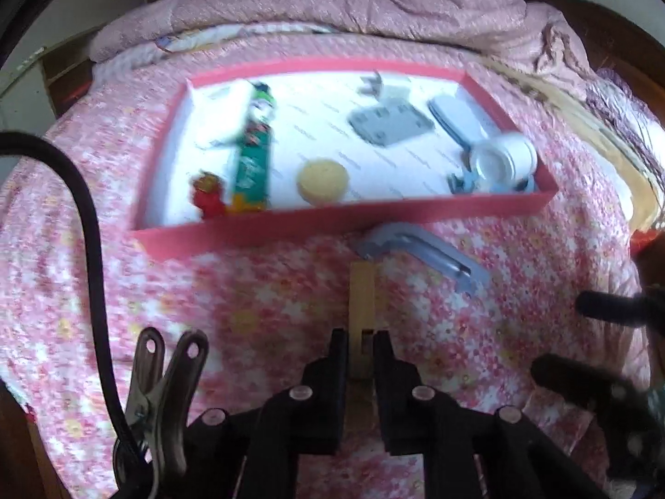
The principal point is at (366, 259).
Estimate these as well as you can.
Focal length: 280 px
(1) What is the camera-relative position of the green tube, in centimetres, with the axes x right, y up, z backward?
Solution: (-6.6, 7.1, -16.1)
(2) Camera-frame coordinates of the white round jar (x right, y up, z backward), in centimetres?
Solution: (9.9, 7.5, -16.3)
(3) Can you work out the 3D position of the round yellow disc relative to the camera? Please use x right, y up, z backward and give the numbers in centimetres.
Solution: (-2.0, 5.1, -15.9)
